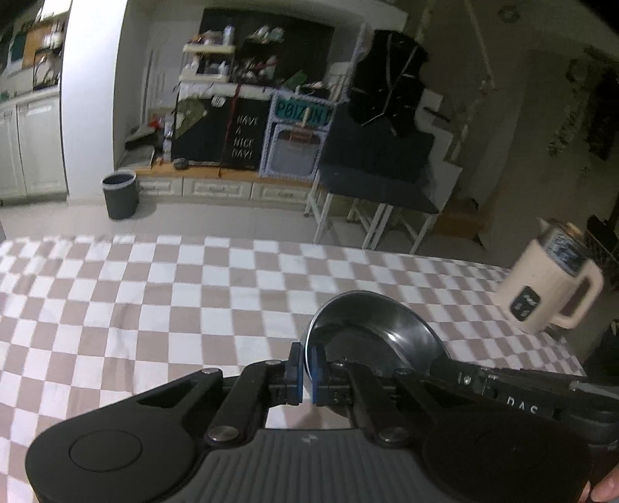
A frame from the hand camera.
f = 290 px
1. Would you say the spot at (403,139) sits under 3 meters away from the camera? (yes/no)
yes
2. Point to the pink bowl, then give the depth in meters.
This photo doesn't show any pink bowl.
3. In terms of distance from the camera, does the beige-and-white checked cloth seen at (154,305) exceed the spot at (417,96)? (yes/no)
no
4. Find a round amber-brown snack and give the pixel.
I can't see the round amber-brown snack here.
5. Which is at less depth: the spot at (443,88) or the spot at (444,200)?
Measured from the camera, the closer of the spot at (443,88) and the spot at (444,200) is the spot at (443,88).
